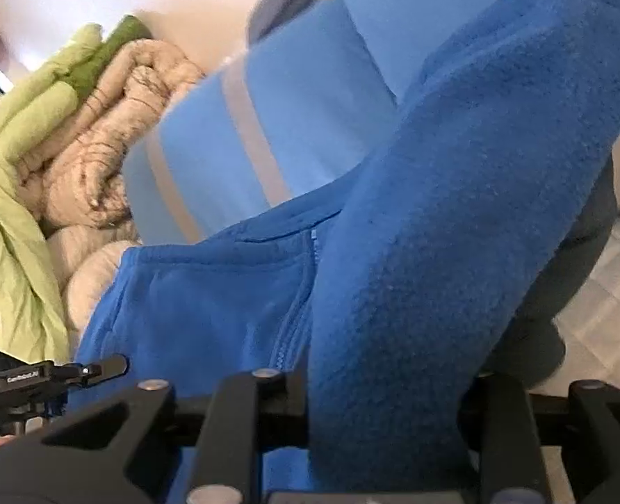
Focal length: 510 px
[INFO] camera depth of the spot at x=100, y=211: 35 inches
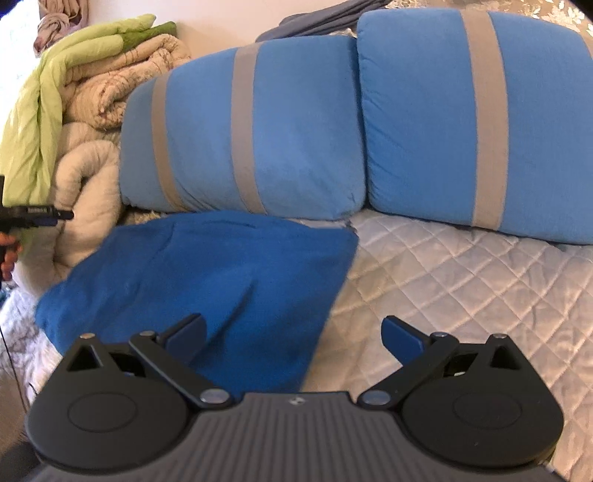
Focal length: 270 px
[INFO] camera depth of the spot at x=518, y=184: 11 inches
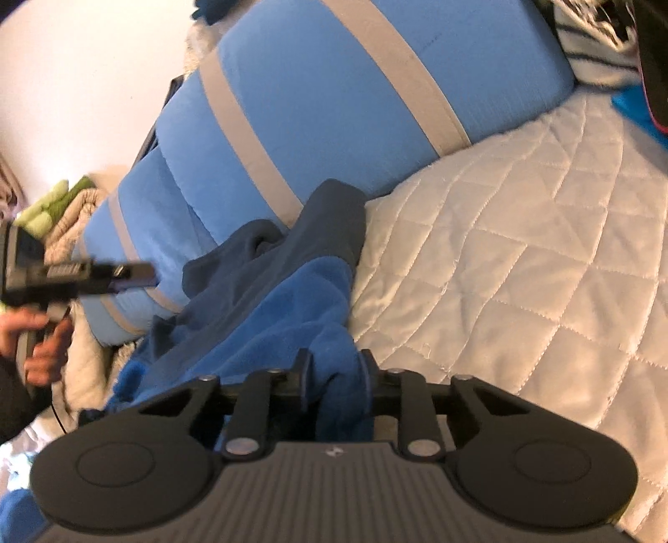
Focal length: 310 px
[INFO] camera depth of the spot at x=508, y=328: 6 inches
